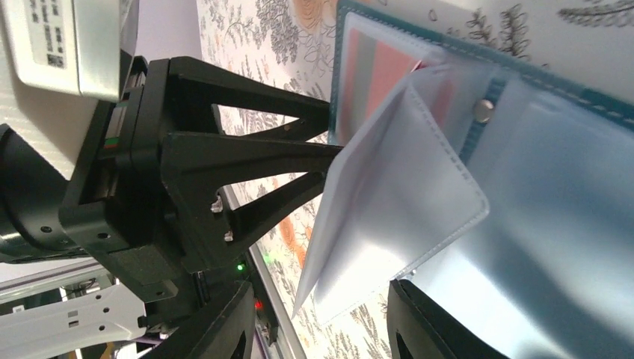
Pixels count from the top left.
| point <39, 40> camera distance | 77 millimeters. |
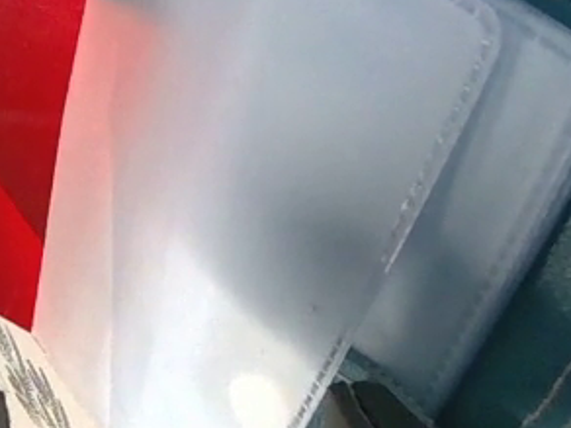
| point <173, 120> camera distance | 104 millimeters. |
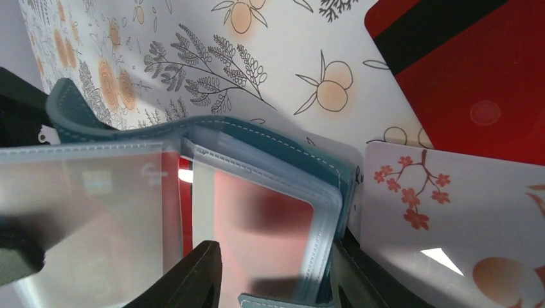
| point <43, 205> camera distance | 88 millimeters. |
